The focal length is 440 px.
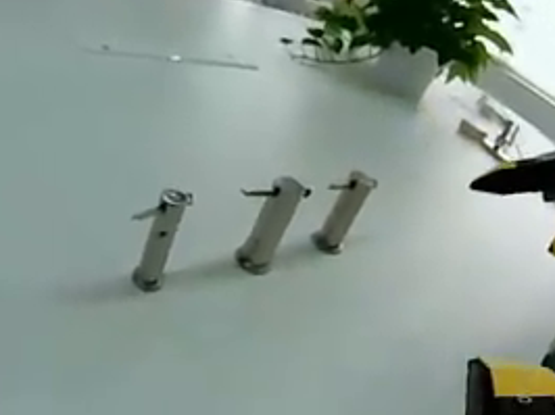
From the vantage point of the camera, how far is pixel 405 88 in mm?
928

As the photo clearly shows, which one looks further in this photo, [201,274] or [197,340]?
[201,274]

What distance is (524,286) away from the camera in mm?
442

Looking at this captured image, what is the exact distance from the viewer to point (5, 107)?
32.4cm

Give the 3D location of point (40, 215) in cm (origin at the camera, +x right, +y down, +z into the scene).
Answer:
(-14.8, 0.7, 25.0)

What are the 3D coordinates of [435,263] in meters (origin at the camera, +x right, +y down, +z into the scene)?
(0.151, 0.055, 0.400)

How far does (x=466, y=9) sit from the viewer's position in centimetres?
81.7

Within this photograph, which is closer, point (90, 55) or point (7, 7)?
point (90, 55)

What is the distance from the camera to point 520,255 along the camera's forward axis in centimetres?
50.7

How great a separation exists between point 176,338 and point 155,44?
19.87 inches

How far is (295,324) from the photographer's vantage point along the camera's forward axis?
270mm

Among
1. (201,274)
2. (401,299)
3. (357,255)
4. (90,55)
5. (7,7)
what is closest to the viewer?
(201,274)

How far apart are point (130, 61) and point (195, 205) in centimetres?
28.4

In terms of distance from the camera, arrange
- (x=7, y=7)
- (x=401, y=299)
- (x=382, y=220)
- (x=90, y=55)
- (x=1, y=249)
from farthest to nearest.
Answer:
(x=7, y=7) → (x=90, y=55) → (x=382, y=220) → (x=401, y=299) → (x=1, y=249)

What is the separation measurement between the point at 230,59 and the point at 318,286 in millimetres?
472

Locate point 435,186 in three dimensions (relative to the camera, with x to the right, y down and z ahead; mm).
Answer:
(212, -25, 567)

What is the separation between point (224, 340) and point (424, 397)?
13.7 cm

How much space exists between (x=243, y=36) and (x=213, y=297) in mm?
701

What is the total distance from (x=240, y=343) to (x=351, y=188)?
0.142 meters

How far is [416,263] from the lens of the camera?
0.387 metres

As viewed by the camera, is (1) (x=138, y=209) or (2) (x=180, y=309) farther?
(1) (x=138, y=209)

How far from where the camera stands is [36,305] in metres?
0.200

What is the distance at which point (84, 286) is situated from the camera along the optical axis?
224 mm
